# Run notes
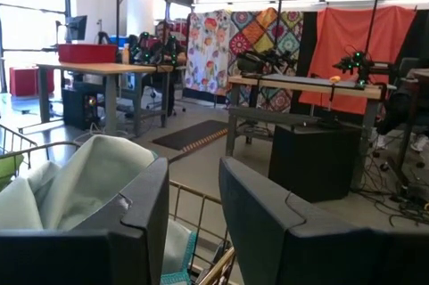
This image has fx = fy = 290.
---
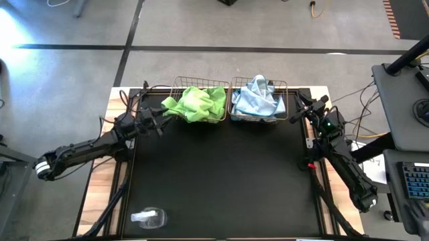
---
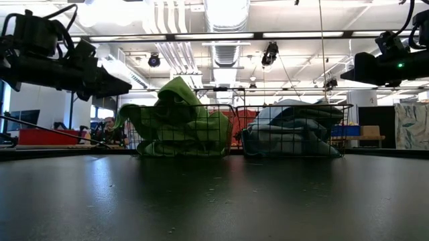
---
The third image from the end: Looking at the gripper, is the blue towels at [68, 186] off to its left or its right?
Left

